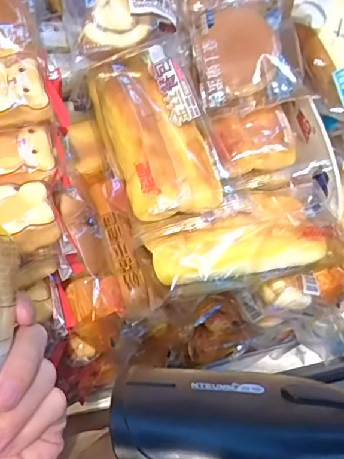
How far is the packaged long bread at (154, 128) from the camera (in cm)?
40.1
